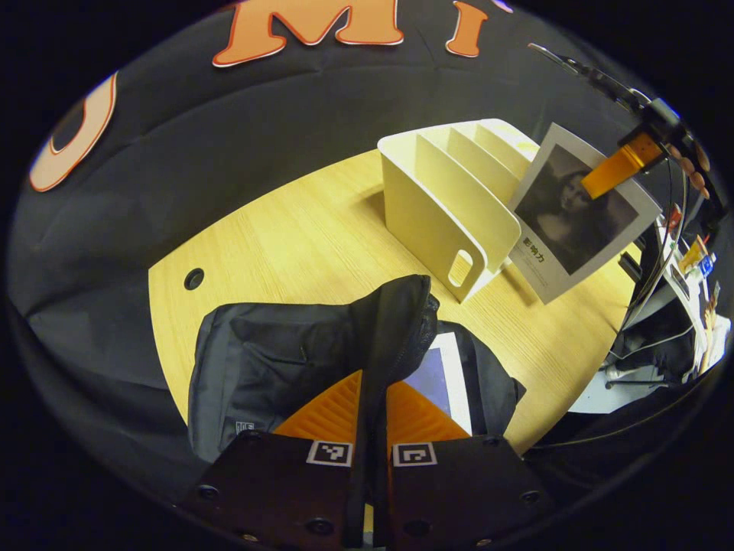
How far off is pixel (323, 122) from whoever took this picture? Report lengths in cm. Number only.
43.0
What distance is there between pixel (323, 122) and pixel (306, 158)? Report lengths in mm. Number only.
111
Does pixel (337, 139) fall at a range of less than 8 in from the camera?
No.
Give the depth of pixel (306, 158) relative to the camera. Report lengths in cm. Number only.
50.8
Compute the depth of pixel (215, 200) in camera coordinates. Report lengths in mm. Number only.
450
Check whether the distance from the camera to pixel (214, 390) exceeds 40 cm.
No.
